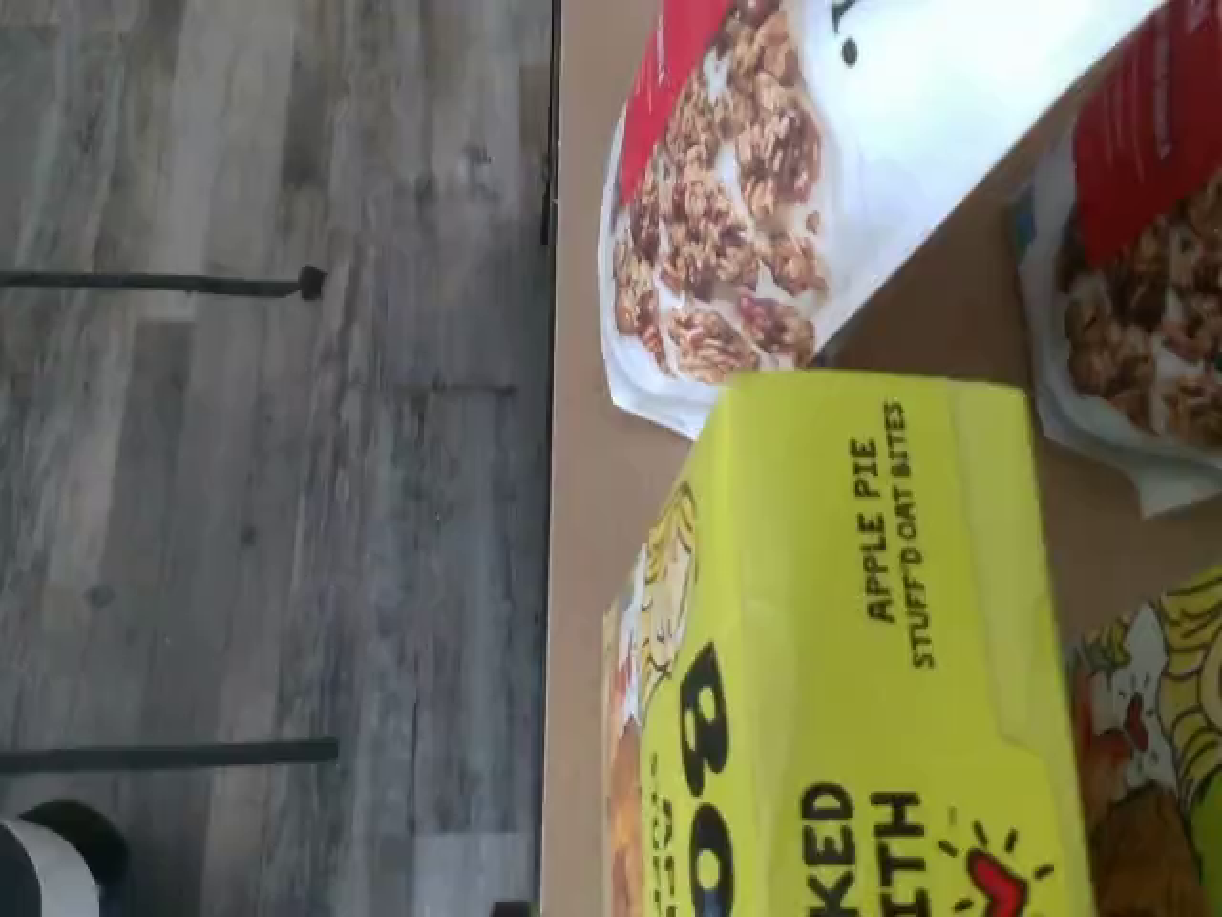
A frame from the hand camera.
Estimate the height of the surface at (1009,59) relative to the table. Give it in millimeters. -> 176
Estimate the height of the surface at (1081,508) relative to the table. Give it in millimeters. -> 0
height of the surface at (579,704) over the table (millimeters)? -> 0
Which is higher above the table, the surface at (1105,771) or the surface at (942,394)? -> surface at (942,394)
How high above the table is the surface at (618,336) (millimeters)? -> 25
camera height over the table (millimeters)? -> 307
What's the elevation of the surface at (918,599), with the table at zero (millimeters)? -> 154
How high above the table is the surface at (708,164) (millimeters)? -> 100
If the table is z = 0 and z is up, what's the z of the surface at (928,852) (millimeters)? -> 154
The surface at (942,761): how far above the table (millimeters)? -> 154
